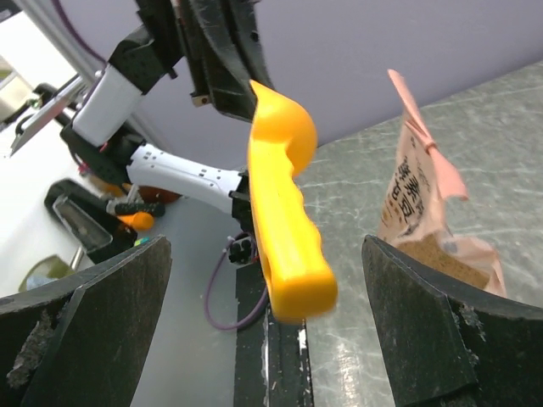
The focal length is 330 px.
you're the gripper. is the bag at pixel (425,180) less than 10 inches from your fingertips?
Yes
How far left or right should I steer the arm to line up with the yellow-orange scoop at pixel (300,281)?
1.3 centimeters to the right.
